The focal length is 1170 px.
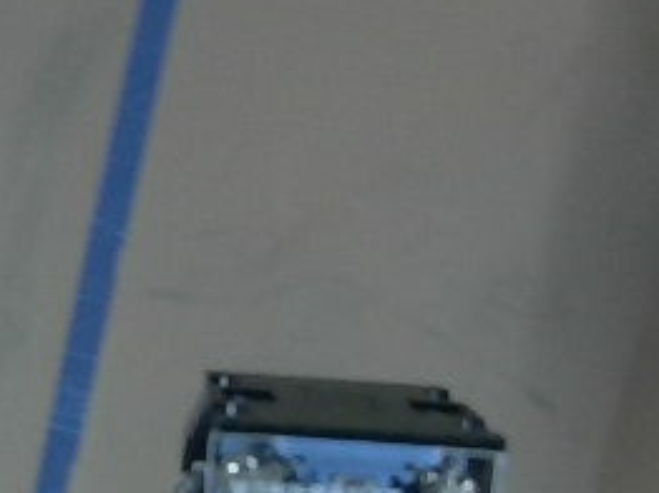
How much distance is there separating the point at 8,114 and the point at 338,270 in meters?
0.098

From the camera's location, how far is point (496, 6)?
328 millimetres

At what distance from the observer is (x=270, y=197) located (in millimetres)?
320

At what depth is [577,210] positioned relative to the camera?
335mm

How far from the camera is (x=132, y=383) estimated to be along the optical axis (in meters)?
0.315

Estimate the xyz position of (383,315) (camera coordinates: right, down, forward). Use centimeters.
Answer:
(1.5, 1.9, 32.7)

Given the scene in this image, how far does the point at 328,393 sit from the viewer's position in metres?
0.152

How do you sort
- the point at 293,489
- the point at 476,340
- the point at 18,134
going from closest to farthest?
the point at 293,489 < the point at 18,134 < the point at 476,340

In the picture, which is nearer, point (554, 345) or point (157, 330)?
point (157, 330)

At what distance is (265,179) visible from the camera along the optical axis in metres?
0.319

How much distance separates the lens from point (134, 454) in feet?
1.038

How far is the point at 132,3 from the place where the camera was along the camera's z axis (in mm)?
311

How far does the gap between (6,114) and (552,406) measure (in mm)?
171

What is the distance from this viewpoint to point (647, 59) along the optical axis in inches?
13.25

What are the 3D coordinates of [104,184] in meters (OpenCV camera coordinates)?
(-0.060, -0.017, 0.311)

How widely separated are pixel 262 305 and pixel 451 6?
3.73 inches

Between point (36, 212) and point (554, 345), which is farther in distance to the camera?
point (554, 345)

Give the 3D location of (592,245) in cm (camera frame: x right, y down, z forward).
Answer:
(7.3, 0.0, 33.7)

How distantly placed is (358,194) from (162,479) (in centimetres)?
9.5

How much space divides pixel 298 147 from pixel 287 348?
55 mm

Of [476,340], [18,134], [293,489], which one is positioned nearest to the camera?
[293,489]

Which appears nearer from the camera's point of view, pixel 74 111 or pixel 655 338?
pixel 74 111

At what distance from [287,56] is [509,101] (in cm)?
6.2
